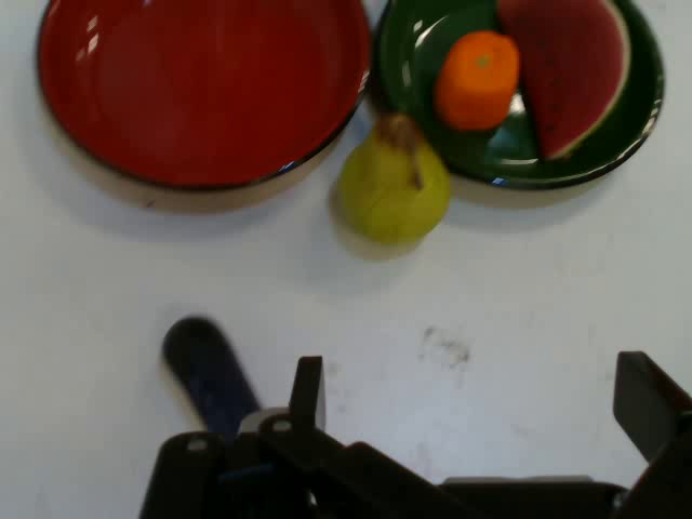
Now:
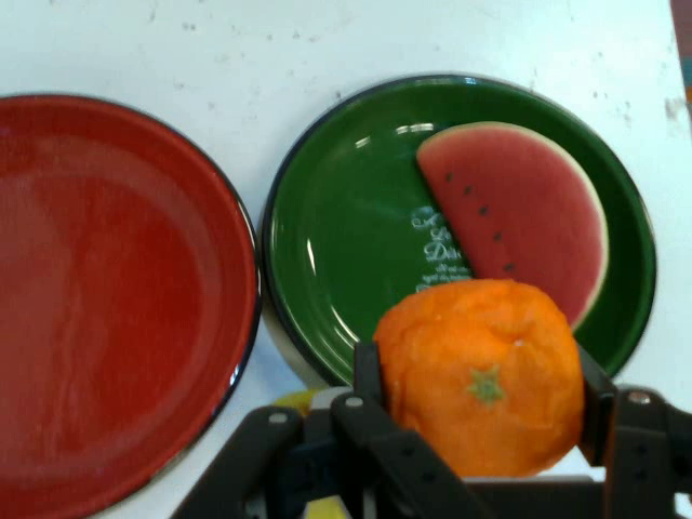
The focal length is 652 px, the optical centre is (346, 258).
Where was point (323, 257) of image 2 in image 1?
[415, 64]
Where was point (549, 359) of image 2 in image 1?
out of view
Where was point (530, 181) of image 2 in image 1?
[578, 20]
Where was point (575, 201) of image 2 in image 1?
[609, 36]
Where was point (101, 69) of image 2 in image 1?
out of view
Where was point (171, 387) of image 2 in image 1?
[297, 128]
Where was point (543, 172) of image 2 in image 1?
[589, 14]
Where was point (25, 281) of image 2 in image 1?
[204, 46]
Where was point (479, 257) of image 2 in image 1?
[531, 77]
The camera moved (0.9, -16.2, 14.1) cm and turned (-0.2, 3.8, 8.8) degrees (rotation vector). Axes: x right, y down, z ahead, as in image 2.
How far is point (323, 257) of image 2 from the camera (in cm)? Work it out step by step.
In image 1: (415, 64)
Lens distortion: small
With the camera's turn undone = (415, 64) rotated by (0.2, -3.8, -8.8) degrees = (341, 57)
Shift in y = 57 - 257 = -200 px
Pixels from centre = 57 - 258 = -201 px
Depth = (focal length × move down - pixels from centre × move ahead) / shift = (652 × (-16.2) - (-201) × 14.1) / (-200) = (-10562.4 - (-2834.1)) / (-200) = -7728.3 / (-200) = 38.6 cm
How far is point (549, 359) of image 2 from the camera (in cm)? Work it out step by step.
In image 1: out of view, so can't triangulate
Depth ≈ 15.5 cm
